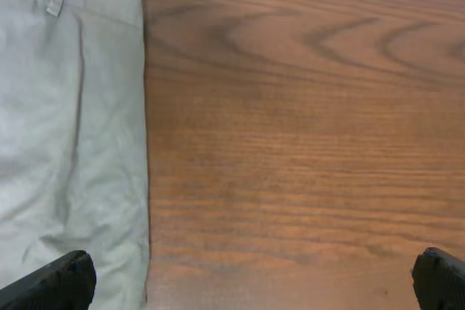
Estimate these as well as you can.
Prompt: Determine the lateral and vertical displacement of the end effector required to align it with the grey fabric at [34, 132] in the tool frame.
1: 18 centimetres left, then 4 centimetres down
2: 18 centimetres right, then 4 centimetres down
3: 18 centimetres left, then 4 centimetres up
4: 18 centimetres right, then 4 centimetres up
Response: 1

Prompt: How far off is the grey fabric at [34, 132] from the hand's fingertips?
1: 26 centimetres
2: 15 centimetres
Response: 1

